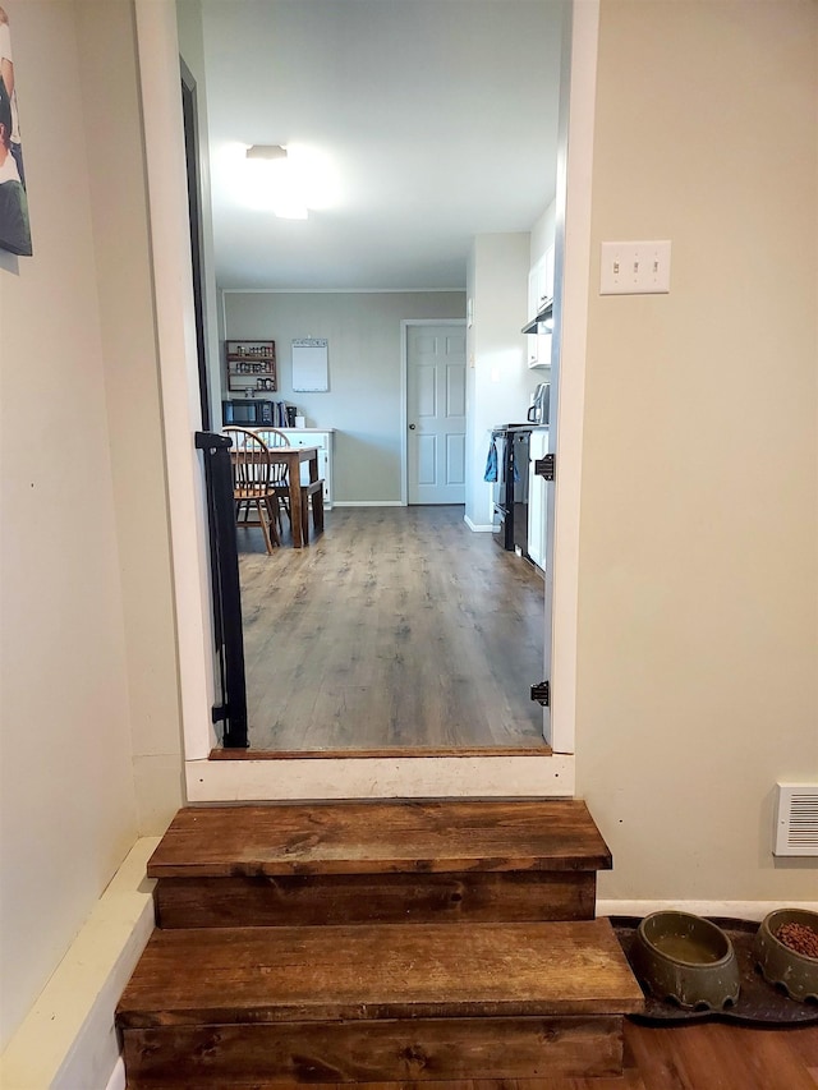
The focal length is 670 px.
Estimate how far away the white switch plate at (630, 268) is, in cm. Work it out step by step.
Edge pixels: (599, 268), (671, 268)
Actual size: about 15.0 cm
Size in the image = 671 - 599 = 72 px
Distance from the camera = focal length * actual size / size in the image = 670 * 15.0 / 72 = 139.6 cm
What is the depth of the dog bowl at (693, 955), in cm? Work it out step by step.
Edge pixels: (633, 959), (737, 959)
Actual size: about 21.6 cm
Size in the image = 737 - 633 = 104 px
Distance from the camera = focal length * actual size / size in the image = 670 * 21.6 / 104 = 139.2 cm
